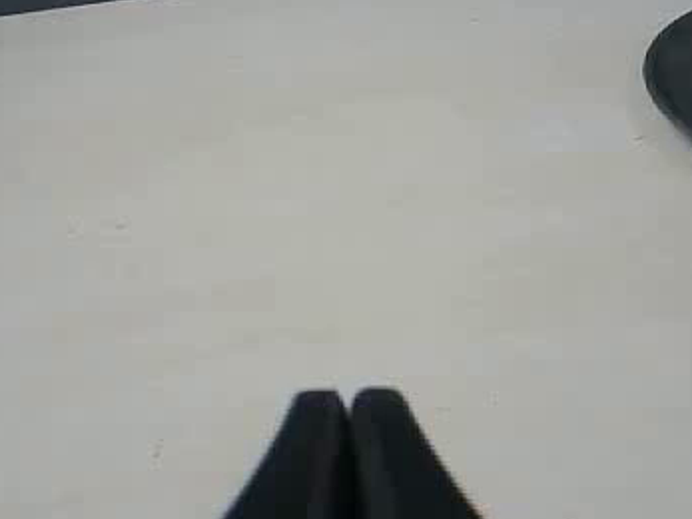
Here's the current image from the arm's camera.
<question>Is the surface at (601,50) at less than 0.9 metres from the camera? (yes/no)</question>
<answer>Yes</answer>
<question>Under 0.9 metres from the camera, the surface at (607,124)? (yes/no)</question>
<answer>Yes</answer>
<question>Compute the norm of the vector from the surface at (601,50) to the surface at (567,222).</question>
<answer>0.16 metres</answer>
